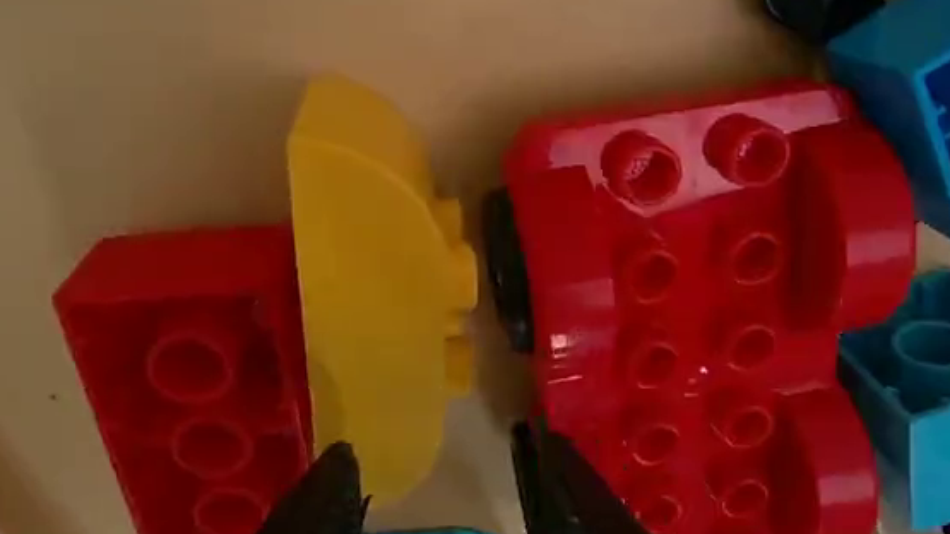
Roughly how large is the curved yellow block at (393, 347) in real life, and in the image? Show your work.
Real size ~ 6.4 cm
Edge pixels: (366, 87), (409, 491)
Size in the image = sqrt((409 - 366)**2 + (491 - 87)**2) = 406 px
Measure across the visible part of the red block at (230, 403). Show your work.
Real size ~ 3.2 cm
Edge pixels: (97, 419), (308, 395)
Size in the image = sqrt((308 - 97)**2 + (419 - 395)**2) = 212 px
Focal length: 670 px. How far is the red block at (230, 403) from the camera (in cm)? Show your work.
Distance = focal length * real size / size in the image = 670 * 3.2 / 212 = 10.1 cm
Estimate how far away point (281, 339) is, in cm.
9.5
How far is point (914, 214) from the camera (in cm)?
10.2
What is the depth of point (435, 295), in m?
0.092
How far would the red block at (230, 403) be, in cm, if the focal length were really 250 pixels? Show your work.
Distance = focal length * real size / size in the image = 250 * 3.2 / 212 = 3.8 cm
